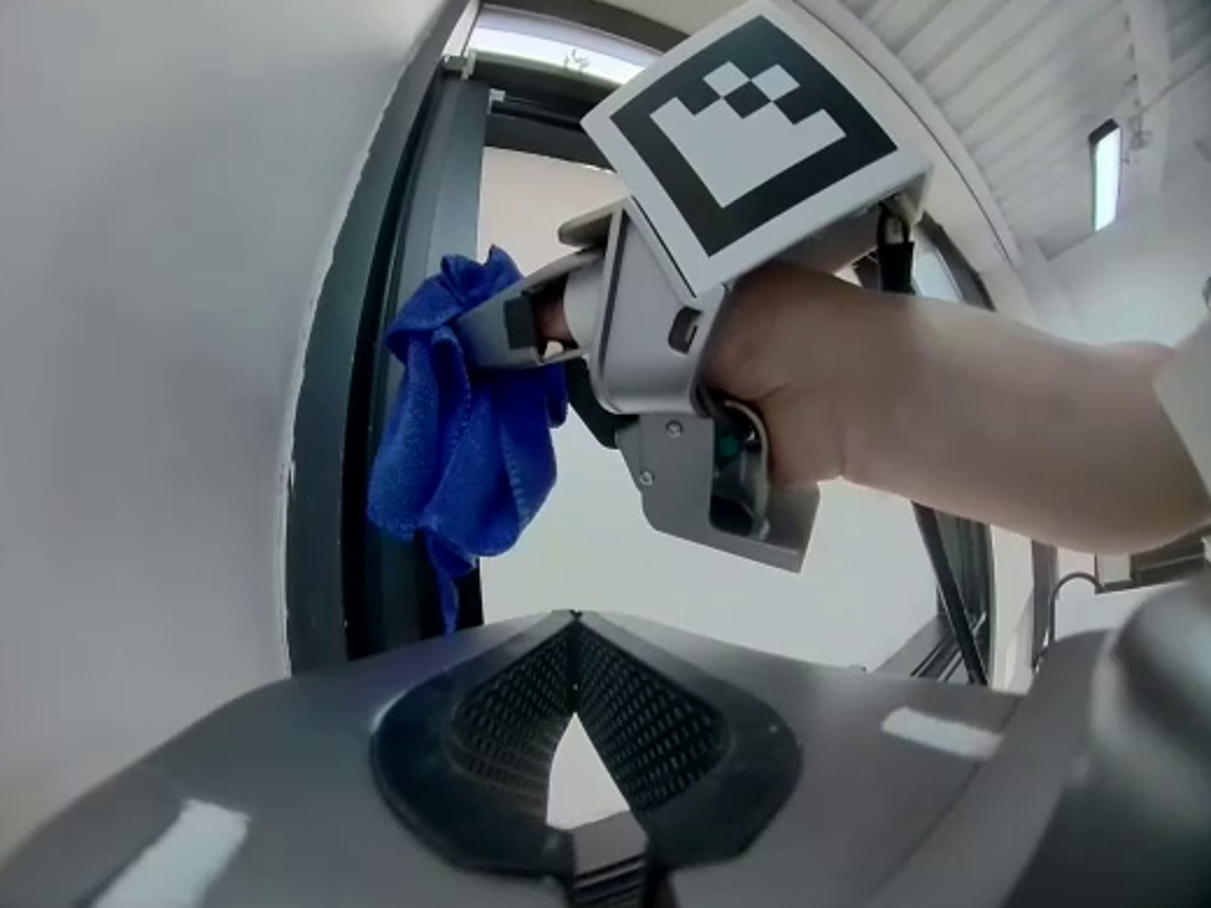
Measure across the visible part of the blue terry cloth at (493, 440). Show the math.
True size ≈ 7.3 cm
Endpoints: (387, 429), (551, 447)
Size in the image = √((551 - 387)² + (447 - 429)²) = 165 px
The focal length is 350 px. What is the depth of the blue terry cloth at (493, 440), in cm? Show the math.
Distance = focal length × true size / size in the image = 350 × 7.3 / 165 = 15.5 cm
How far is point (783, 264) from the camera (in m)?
0.105
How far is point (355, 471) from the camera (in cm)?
16.4
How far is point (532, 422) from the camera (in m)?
0.156
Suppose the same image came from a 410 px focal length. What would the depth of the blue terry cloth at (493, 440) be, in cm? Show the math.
Distance = focal length × true size / size in the image = 410 × 7.3 / 165 = 18.1 cm
